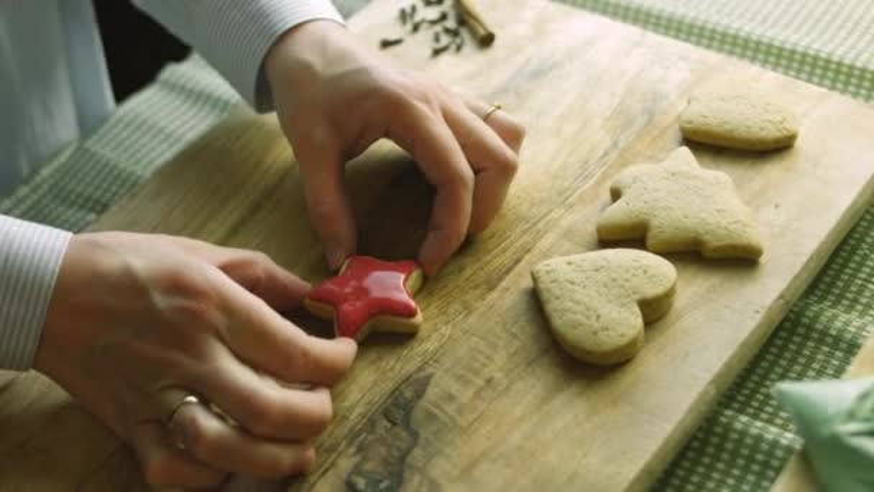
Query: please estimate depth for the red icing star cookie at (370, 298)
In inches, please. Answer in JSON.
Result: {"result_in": 29.1}
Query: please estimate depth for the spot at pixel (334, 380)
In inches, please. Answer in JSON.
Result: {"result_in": 28.5}
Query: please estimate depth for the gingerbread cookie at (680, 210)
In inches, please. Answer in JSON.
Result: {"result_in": 29.8}
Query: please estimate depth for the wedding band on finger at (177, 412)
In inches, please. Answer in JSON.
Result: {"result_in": 26.8}
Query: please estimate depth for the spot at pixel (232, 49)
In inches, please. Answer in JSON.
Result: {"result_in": 32.4}
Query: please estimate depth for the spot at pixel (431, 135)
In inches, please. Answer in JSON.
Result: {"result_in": 30.0}
